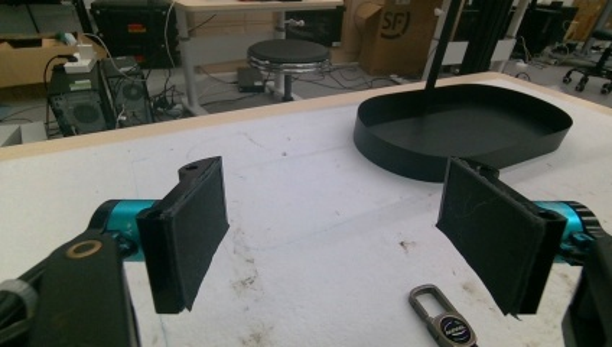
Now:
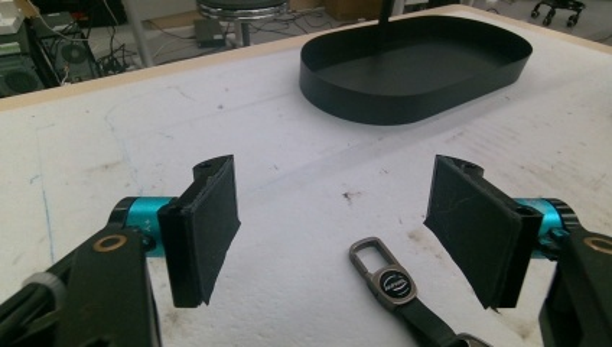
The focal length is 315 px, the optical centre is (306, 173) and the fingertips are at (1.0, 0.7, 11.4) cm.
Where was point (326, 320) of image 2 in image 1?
out of view
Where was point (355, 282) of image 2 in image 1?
[416, 324]
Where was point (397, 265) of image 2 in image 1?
[455, 312]
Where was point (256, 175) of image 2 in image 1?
[320, 219]
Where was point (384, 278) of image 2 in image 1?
[444, 323]
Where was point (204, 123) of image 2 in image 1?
[271, 168]
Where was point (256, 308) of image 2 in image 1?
[328, 338]
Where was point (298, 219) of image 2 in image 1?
[360, 261]
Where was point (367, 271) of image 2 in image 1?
[428, 315]
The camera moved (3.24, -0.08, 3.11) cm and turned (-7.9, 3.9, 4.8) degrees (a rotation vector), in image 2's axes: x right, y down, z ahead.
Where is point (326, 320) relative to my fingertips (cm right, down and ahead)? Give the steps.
Match in image 1: out of view, so can't triangulate
Depth ≈ 15.5 cm
Right of the camera = (x - centre x) · depth / focal length = (326 - 306) · 15.5 / 315 = 1.0 cm
Down from the camera = (y - centre y) · depth / focal length = (320 - 173) · 15.5 / 315 = 7.2 cm
Offset = (right, down, depth) - fingertips = (1.0, 7.2, 15.5) - (1.0, 0.7, 11.4) = (0.0, 6.5, 4.1) cm
Between the fingers? no
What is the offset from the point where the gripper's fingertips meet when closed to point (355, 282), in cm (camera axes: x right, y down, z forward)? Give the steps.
Match in image 1: (416, 324)
Lens distortion: small
Corrected for the turn = (416, 324) rotated by (7.9, -3.9, -4.8) degrees = (397, 263)
Parallax in x = 397 - 355 = 42 px
Pixels from centre = 397 - 306 = 91 px
Depth = (focal length · move right - pixels from centre · move ahead) / parallax = (315 · 3.24 - 91 · 3.11) / 42 = (1020.6 - 283.01) / 42 = 737.59 / 42 = 17.6 cm
Right of the camera = (x - centre x) · depth / focal length = (355 - 306) · 17.6 / 315 = 2.7 cm
Down from the camera = (y - centre y) · depth / focal length = (282 - 173) · 17.6 / 315 = 6.1 cm
Offset = (right, down, depth) - fingertips = (2.7, 6.1, 17.6) - (1.0, 0.7, 11.4) = (1.7, 5.4, 6.2) cm
Between the fingers? no
